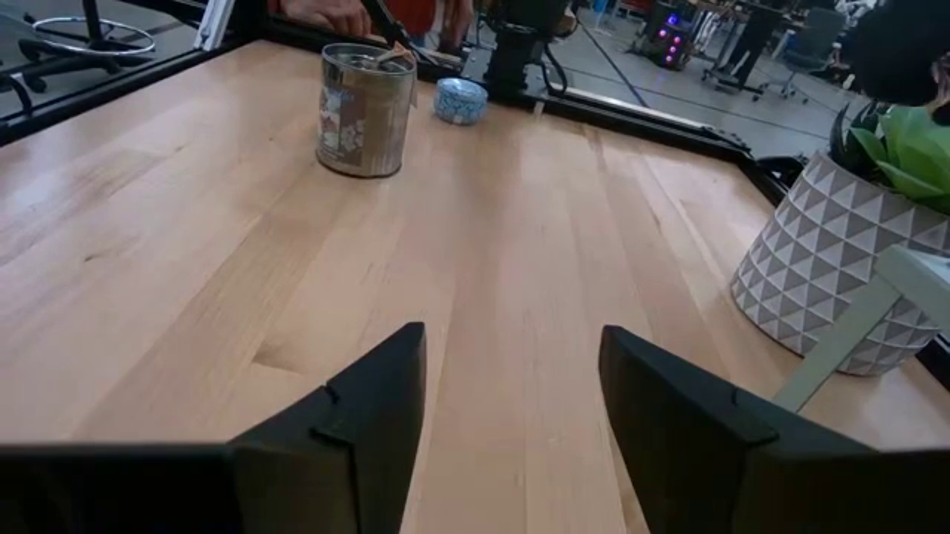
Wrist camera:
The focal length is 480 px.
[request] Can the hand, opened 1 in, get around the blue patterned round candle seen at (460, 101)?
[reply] no
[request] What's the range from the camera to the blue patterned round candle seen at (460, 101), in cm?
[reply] 55.3 cm
